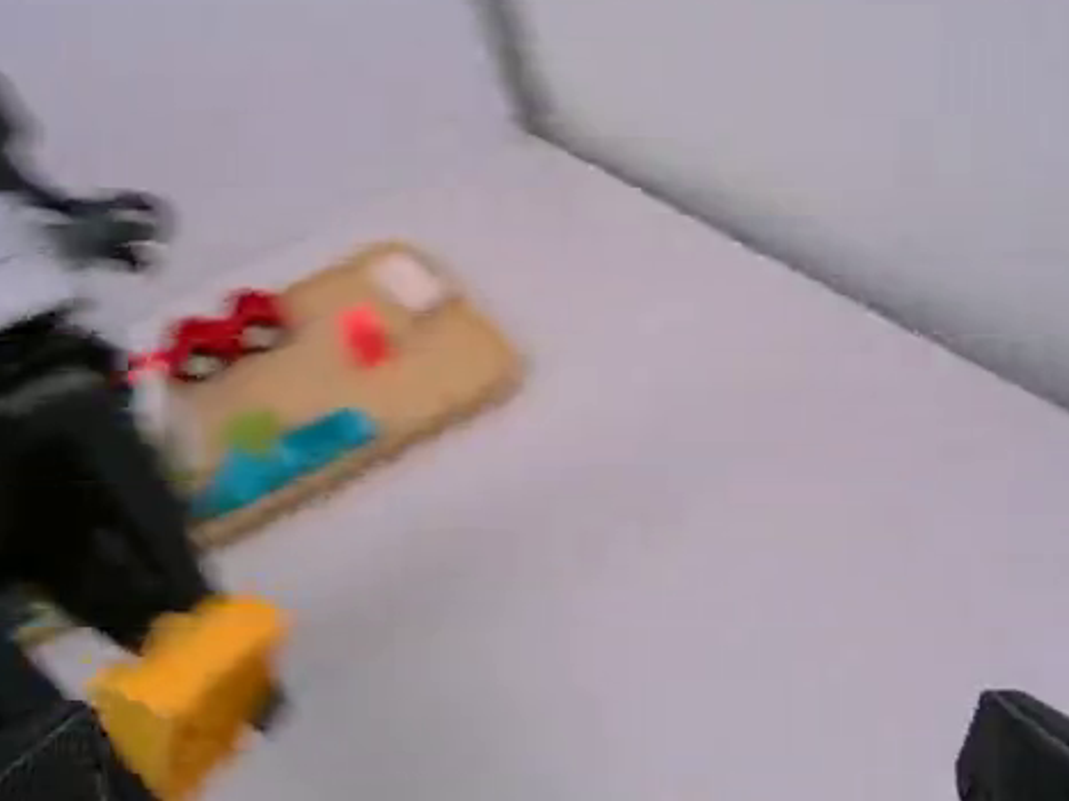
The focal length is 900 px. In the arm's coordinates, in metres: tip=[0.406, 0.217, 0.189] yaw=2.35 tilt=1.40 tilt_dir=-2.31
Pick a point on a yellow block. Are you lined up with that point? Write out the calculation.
Yellow block: at (177, 706)
Where the gripper would land, going straight down: below the image
Error right in the image ≈ -0.080 m
Error up in the image ≈ 0.047 m
Image right, in the arm's axes = (cos(yaw), sin(yaw)) = (cos(2.35), sin(2.35)) = (-0.703, 0.711)
Image up, in the arm's axes = (-sin(yaw), cos(yaw)) = (-0.711, -0.703)
Move = error right × image right + error up × image up = -0.080 × (-0.703, 0.711) + 0.047 × (-0.711, -0.703) = (0.023, -0.090) m
New position = tip + move = (0.406, 0.217) + (0.023, -0.090) = (0.429, 0.127) m
Distance to move = √(0.023² + (-0.090)²) = 0.093 m
Lined up (within 0.02 m)? 0.093 ≥ 0.02, so no
